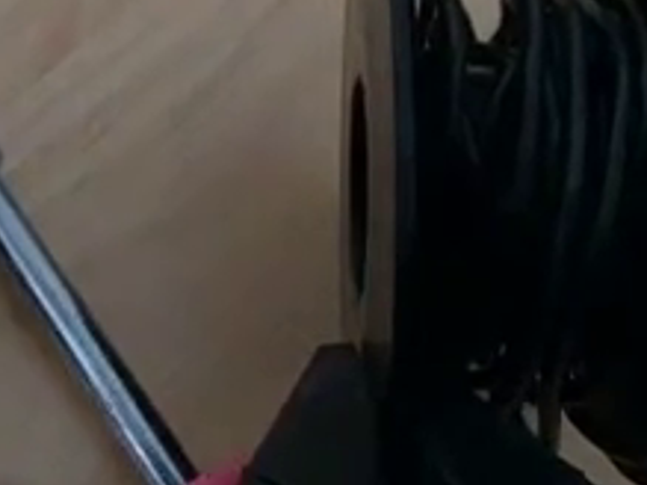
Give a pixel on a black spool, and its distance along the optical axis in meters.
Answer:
(553, 181), 0.099 meters

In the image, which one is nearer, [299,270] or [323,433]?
[323,433]

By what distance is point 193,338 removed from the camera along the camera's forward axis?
0.439 feet

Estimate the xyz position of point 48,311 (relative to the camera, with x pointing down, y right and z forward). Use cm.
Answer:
(0.9, -3.7, 12.8)

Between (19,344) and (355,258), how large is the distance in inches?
1.81

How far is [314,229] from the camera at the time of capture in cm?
14.6

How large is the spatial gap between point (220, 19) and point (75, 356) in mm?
61

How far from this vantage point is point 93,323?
0.129m

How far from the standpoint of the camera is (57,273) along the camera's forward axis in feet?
0.428

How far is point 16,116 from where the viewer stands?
13.8 centimetres

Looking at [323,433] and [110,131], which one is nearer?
[323,433]

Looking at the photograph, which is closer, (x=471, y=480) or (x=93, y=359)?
(x=471, y=480)

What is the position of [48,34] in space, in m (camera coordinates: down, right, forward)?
(-0.032, -0.042, 0.144)

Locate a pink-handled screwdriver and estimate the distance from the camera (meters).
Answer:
(22, 270), 0.128 meters

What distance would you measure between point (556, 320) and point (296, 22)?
0.080 m

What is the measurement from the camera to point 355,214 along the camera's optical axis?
4.91 inches

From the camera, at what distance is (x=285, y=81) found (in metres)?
0.154

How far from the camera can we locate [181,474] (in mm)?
126
